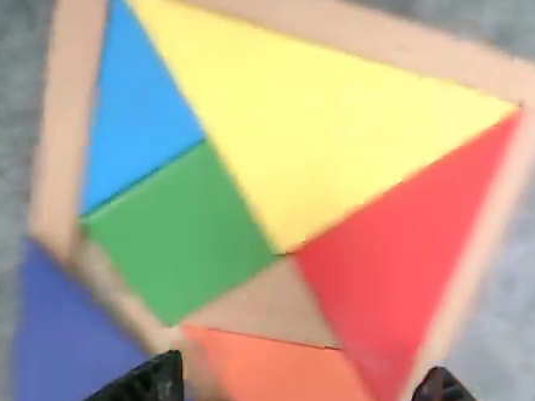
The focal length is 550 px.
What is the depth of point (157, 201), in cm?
12.8
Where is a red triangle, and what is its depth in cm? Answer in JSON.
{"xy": [376, 270], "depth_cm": 15.0}
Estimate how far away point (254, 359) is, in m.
0.154
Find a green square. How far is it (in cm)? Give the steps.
Position in the image: (181, 238)
Edge pixels: (123, 275), (240, 200)
Size in the image = √((240 − 123)² + (275 − 200)²) = 139 px
Real size ≈ 3.4 cm
Depth = focal length × real size / size in the image = 550 × 3.4 / 139 = 13.5 cm
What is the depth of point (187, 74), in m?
0.120
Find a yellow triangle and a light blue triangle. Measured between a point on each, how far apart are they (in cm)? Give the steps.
Yellow triangle: at (317, 129), depth ≈ 13.1 cm
Light blue triangle: at (144, 124), depth ≈ 12.2 cm
Offset in the image plane ≈ 4.0 cm
Depth offset = 13.1 − 12.2 = 0.9 cm
Total distance = √(offset in the image plane² + depth offset²) = √(4.0² + 0.9²) = 4.1 cm
